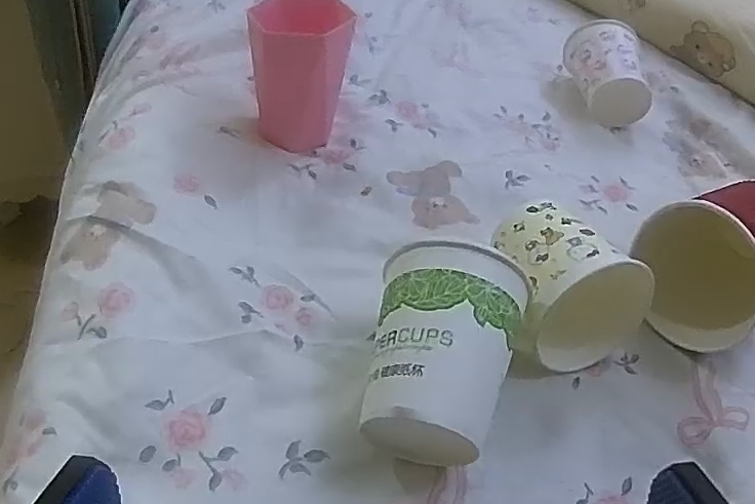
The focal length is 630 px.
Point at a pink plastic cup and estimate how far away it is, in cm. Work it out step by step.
Pixel: (288, 97)
Edges: (253, 72), (344, 72)
Size in pixels = 344 - 253 = 91 px
Physical size ≈ 5.7 cm
Depth = focal length * physical size / size in pixels = 630 * 5.7 / 91 = 39.5 cm
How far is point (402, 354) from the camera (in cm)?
25.5
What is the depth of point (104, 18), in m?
0.48
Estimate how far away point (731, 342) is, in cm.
31.0
